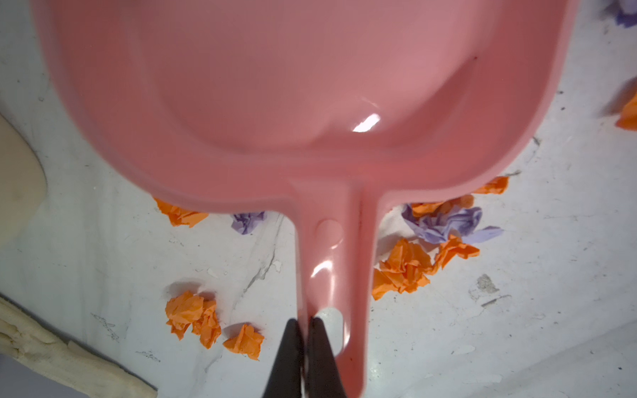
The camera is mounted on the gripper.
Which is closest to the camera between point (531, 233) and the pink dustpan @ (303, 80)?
pink dustpan @ (303, 80)
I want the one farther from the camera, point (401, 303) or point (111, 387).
point (111, 387)
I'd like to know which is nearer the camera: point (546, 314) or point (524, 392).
point (546, 314)
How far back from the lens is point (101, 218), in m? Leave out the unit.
0.168
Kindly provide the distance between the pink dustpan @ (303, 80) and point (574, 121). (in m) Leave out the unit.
0.122
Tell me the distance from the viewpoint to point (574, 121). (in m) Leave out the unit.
0.114
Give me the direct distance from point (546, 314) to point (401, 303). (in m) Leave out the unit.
0.095
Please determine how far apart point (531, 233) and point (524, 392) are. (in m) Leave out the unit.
0.171
